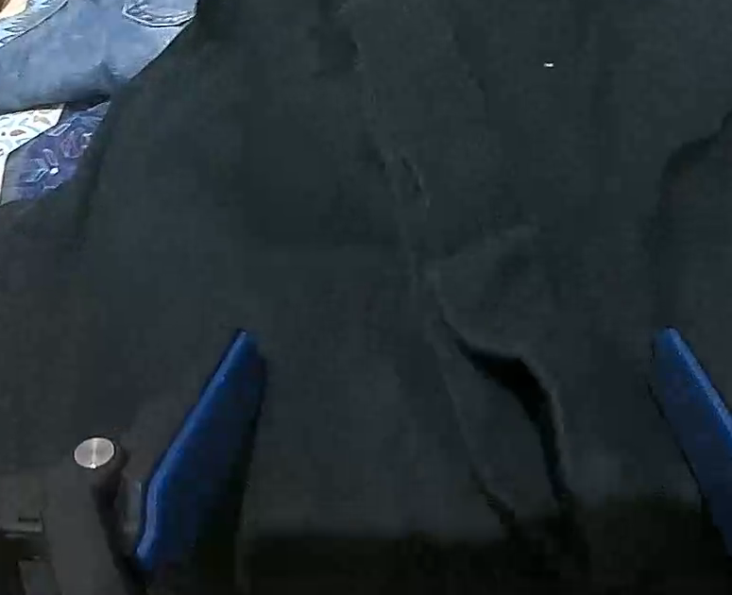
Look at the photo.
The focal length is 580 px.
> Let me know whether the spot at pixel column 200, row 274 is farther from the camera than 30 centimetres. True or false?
false
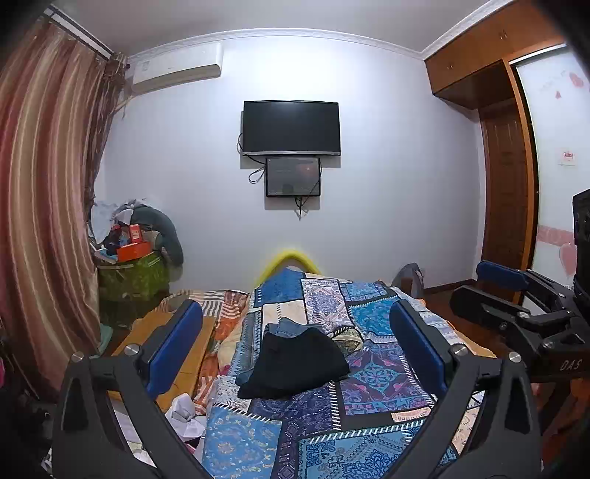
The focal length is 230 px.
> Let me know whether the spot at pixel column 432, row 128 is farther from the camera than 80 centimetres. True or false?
true
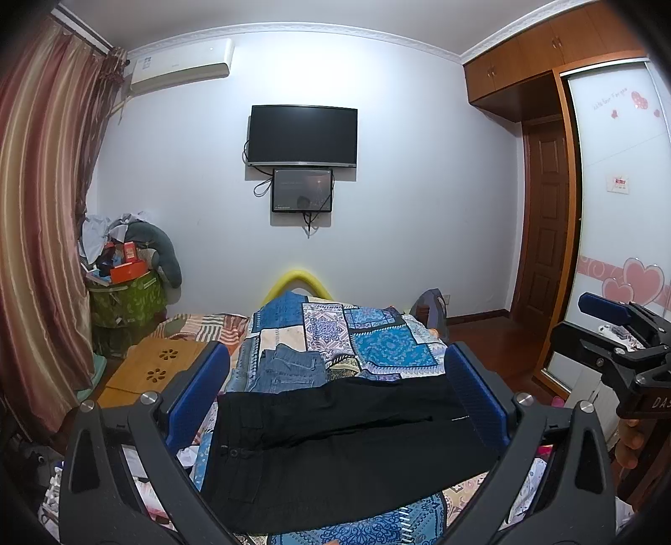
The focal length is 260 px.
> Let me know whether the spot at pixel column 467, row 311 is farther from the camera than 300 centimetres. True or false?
false
